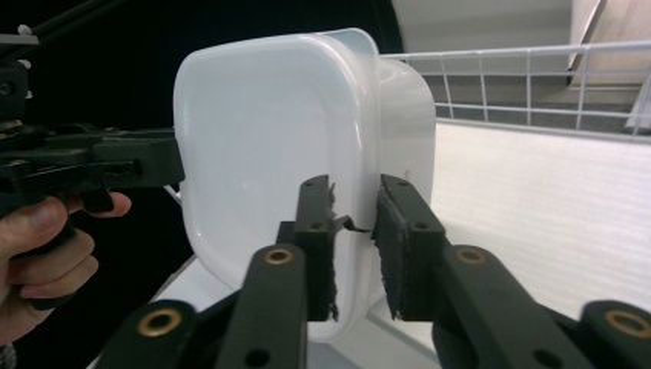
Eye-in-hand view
What's the range from the camera to the point at (x=54, y=122), in m? Digits only. 0.89
I need the depth offset of the point at (x=134, y=239) relative to the point at (x=558, y=285), please. Give it in m. Digits only. 1.02
Tell me how far into the scene the point at (x=289, y=203) sits, measured from the camera. Give it in m. Digits only. 0.16
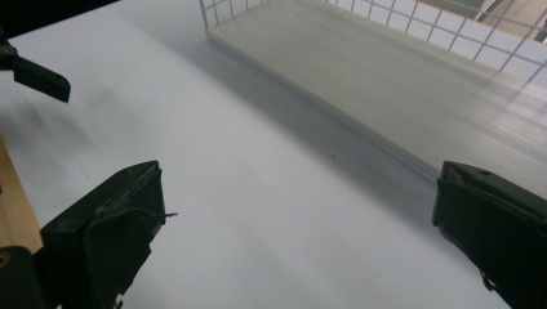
What's the range from the camera to the point at (x=221, y=99), in m? Digits only. 0.28
Tell me how far into the scene the point at (x=194, y=25) sits, measured from the camera. Give it in m. Digits only. 0.37
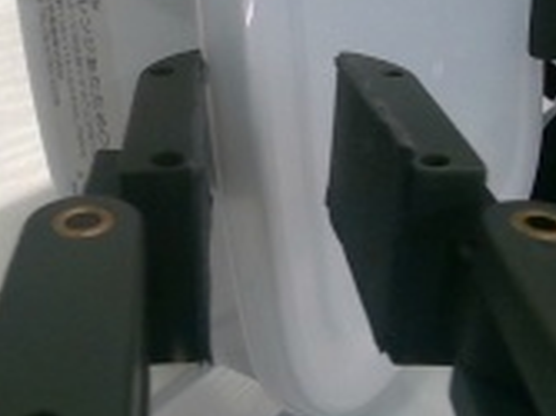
What's the range from the camera to the point at (x=84, y=394), in m? Digits only. 0.05
Tell me how far into the scene the point at (x=424, y=331) sits, measured from the camera. Give it in m. Digits only. 0.09
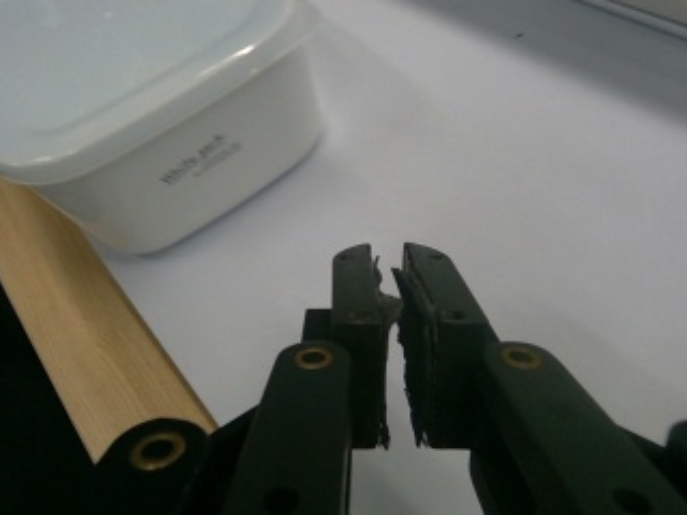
What's the range from the camera to the point at (x=666, y=307), in m? Digits only. 0.15
Tell me how far into the scene the point at (x=138, y=342) sits, measured from the camera. Give it in m. Digits only. 0.19
